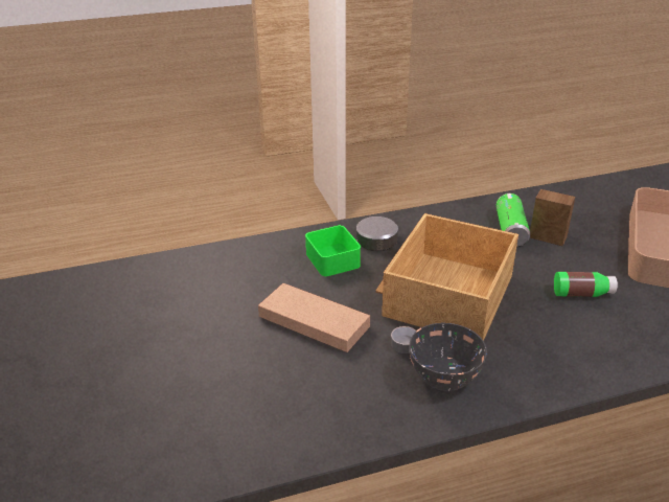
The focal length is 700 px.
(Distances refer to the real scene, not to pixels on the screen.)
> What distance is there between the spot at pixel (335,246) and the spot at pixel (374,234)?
3 inches
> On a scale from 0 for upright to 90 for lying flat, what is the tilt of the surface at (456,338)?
19°
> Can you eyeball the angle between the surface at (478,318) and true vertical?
0°
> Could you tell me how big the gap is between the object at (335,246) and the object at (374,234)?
1 inch
